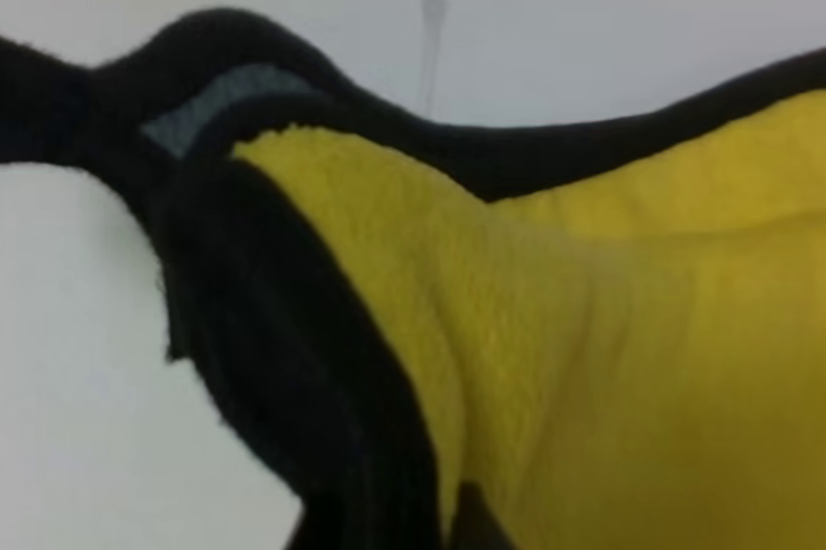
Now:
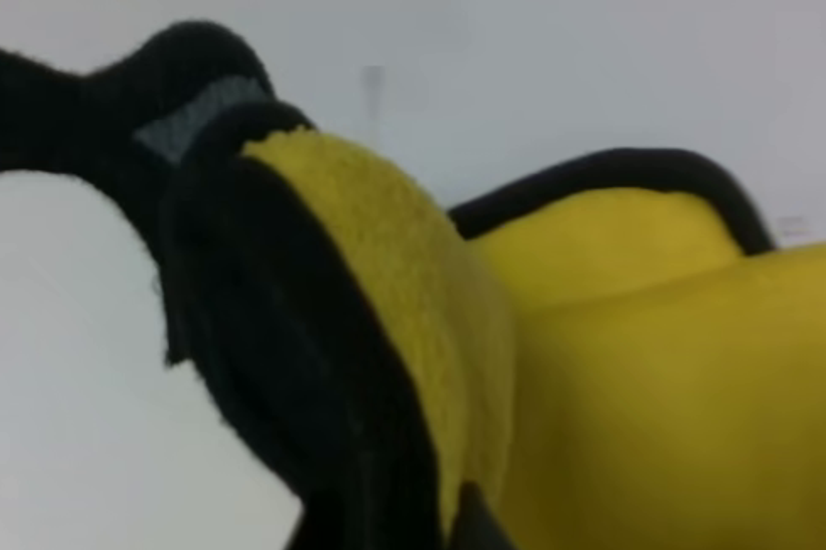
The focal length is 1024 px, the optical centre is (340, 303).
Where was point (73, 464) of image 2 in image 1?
[44, 429]
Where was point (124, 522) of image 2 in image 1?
[98, 503]
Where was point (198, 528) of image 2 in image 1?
[184, 520]
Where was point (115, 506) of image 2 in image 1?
[89, 484]
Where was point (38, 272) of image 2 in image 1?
[25, 195]
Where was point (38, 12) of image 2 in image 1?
out of view
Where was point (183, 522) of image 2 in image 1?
[167, 510]
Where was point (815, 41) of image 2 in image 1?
out of view
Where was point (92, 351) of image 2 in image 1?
[80, 297]
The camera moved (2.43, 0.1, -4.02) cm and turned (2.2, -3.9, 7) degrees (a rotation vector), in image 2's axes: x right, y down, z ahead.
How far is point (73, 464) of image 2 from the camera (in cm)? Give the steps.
Same point in image 1: (44, 429)
Lens distortion: small
Corrected for the turn = (44, 429) rotated by (-2.2, 3.9, -7) degrees = (136, 497)
Shift in x = 136 - 73 = 63 px
Pixels from centre = 136 - 340 = -204 px
Depth = (focal length * move right - pixels from centre * move ahead) / shift = (1024 * 2.43 - (-204) * (-4.02)) / 63 = (2488.32 - 820.08) / 63 = 1668.24 / 63 = 26.5 cm
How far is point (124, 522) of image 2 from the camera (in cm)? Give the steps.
Same point in image 1: (98, 503)
Lens distortion: small
Corrected for the turn = (98, 503) rotated by (-2.2, 3.9, -7) degrees = (197, 565)
Shift in x = 197 - 124 = 73 px
Pixels from centre = 197 - 340 = -143 px
Depth = (focal length * move right - pixels from centre * move ahead) / shift = (1024 * 2.43 - (-143) * (-4.02)) / 73 = (2488.32 - 574.86) / 73 = 1913.46 / 73 = 26.2 cm
